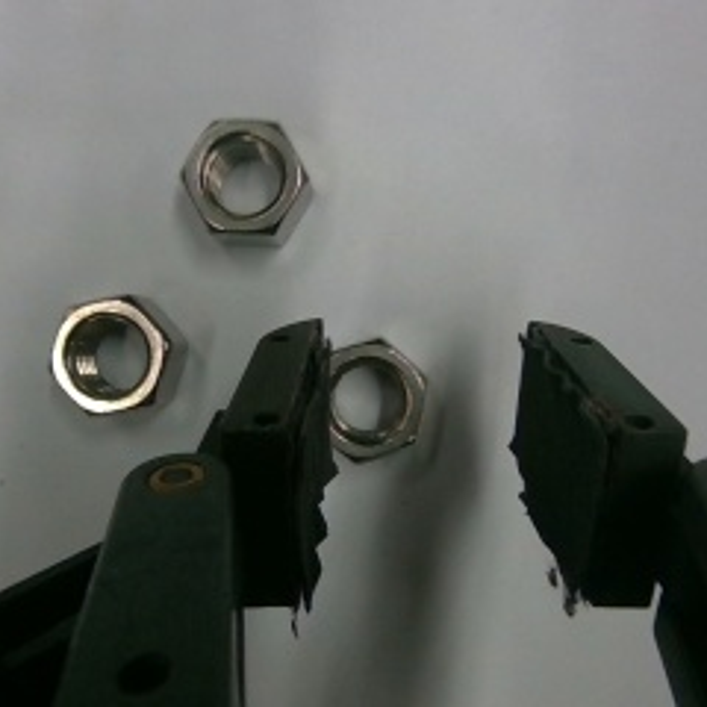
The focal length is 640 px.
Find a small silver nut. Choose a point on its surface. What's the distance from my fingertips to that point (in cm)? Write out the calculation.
Where the fingertips would meet: at (423, 390), depth ≈ 11.2 cm
Small silver nut: at (237, 142), depth ≈ 11.7 cm
Ahead = object depth − fingertip depth = 11.7 − 11.2 = 0.5 cm
Right of the fingertips ≈ -3.4 cm
Down from the fingertips ≈ -4.5 cm
Total distance = √(ahead² + right² + down²) = √(0.5² + (-3.4)² + (-4.5)²) = 5.7 cm
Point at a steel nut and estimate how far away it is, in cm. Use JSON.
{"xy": [363, 446], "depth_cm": 12.2}
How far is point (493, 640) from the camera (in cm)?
12.5
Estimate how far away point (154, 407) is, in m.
0.124
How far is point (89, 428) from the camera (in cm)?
12.4
